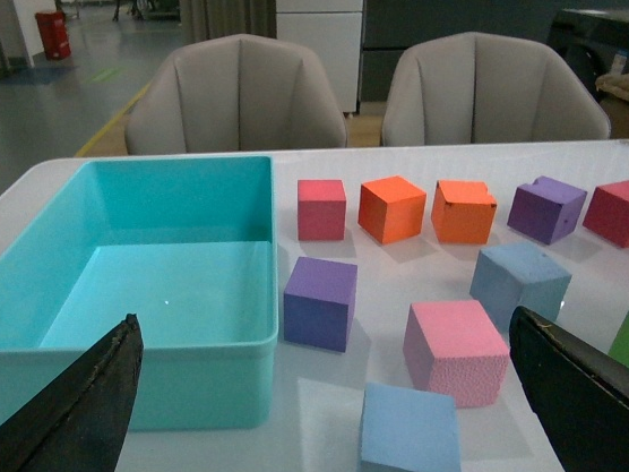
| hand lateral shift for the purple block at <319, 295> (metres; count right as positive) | 0.033 |
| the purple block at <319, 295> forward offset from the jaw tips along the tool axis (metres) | 0.228 |
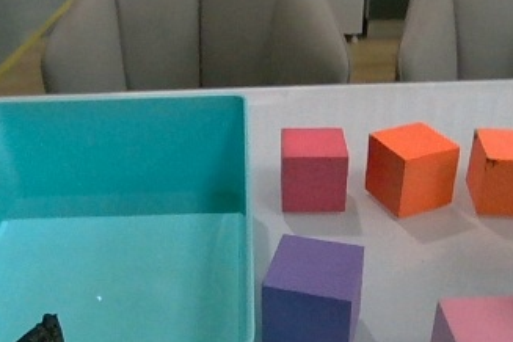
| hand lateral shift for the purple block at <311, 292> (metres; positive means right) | 0.032 |
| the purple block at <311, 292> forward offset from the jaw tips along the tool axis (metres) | 0.226 |
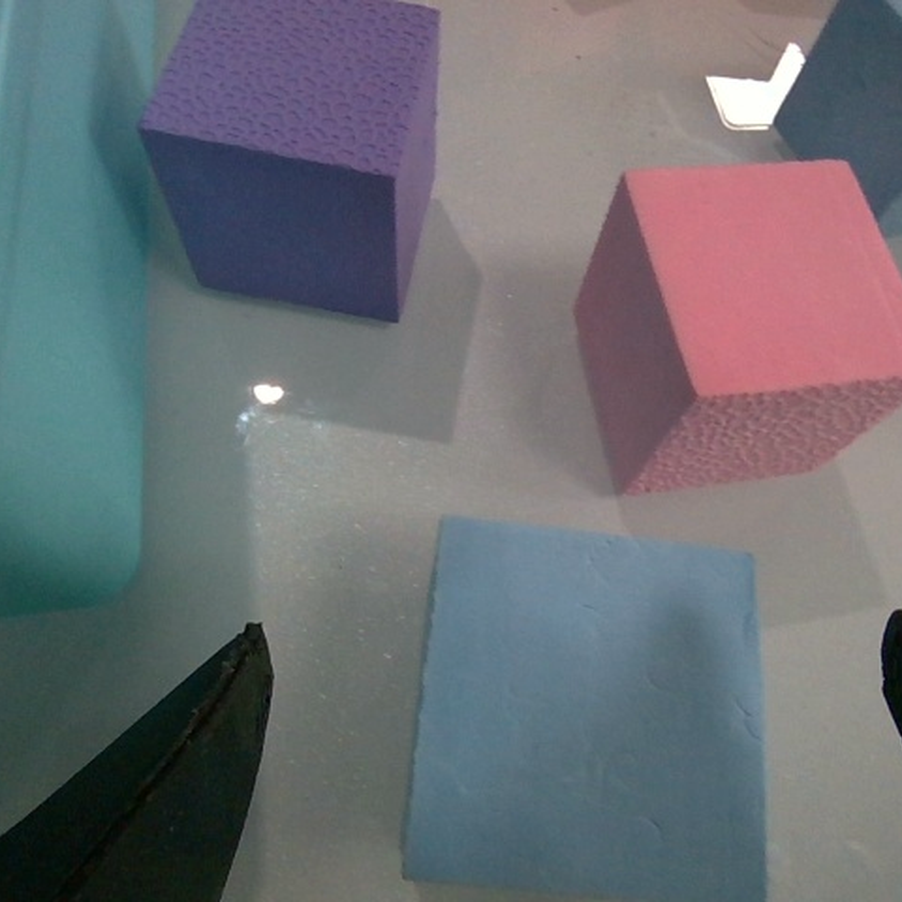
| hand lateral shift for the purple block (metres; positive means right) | -0.053 |
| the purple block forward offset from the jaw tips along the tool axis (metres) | 0.108 |
